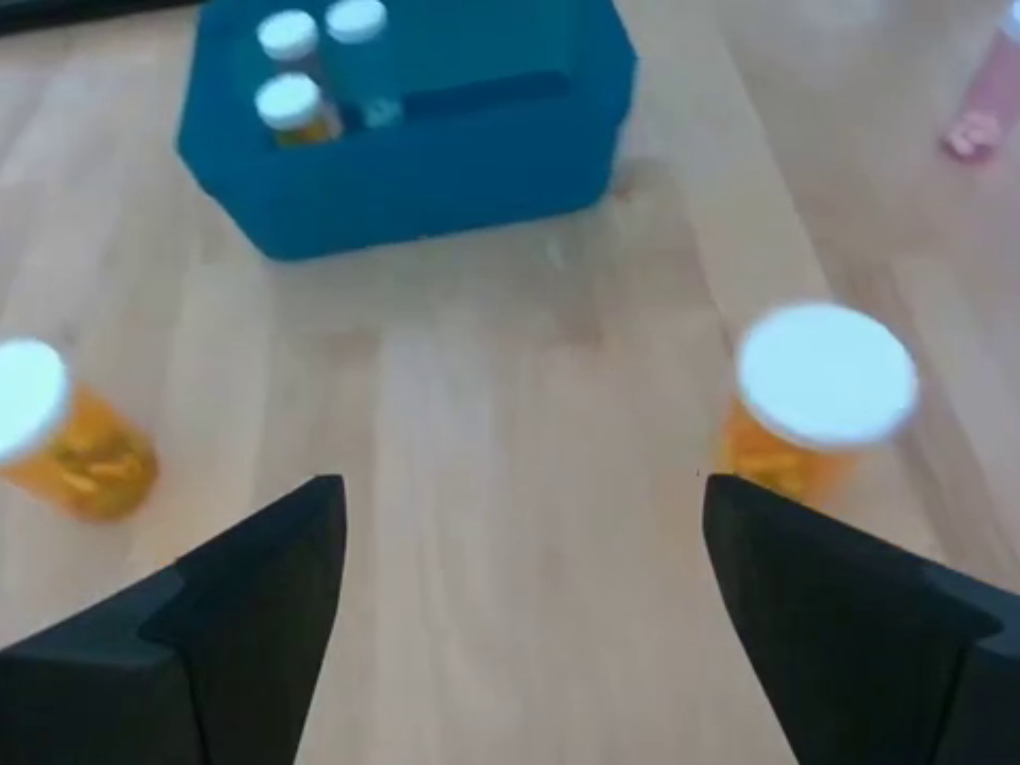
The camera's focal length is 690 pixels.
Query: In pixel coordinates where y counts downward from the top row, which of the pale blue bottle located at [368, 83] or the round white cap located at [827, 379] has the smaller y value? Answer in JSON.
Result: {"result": "the pale blue bottle"}
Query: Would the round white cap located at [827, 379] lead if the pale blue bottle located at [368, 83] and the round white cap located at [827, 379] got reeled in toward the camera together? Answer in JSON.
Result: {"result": "yes"}
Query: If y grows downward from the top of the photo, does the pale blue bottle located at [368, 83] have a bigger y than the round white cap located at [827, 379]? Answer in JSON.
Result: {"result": "no"}
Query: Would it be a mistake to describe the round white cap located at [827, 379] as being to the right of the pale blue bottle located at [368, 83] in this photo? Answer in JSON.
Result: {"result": "no"}
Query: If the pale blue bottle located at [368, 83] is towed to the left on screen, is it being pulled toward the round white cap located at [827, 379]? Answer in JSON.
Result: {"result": "no"}
